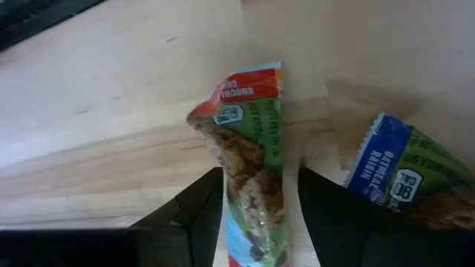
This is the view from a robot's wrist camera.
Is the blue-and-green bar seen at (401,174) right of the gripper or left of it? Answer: right
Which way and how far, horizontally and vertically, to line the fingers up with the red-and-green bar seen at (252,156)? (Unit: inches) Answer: left by 0.2 in / up by 0.6 in
